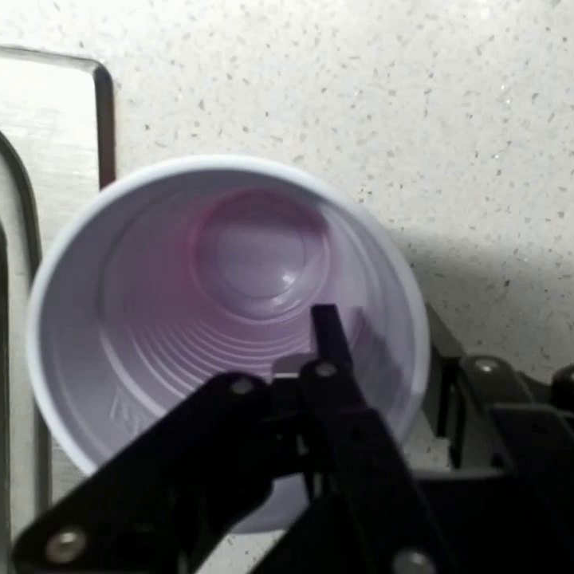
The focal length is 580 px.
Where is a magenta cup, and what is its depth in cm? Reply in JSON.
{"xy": [219, 241], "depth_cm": 24.0}
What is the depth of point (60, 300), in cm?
14.4
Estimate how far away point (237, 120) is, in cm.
23.5
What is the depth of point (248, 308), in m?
0.246
